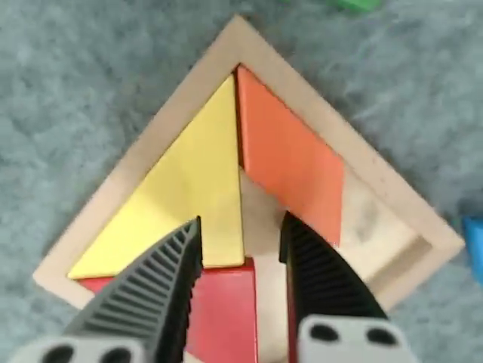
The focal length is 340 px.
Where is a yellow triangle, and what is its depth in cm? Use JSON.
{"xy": [181, 197], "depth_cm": 11.7}
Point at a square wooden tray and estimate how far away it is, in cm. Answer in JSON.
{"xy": [377, 175], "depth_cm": 11.8}
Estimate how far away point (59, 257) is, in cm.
12.7
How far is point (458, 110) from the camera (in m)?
0.117
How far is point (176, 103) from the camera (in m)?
0.108
